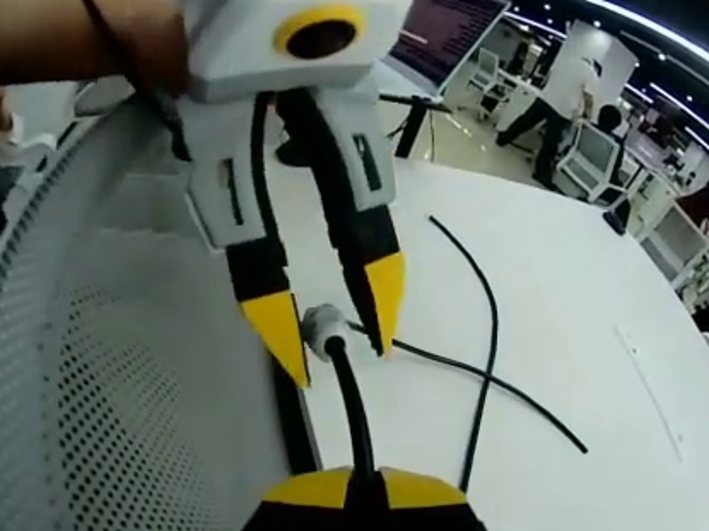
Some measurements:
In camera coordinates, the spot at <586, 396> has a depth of thirty-nine centimetres.
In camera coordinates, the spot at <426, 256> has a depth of fifty centimetres.
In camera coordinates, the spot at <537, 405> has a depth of thirty-six centimetres.
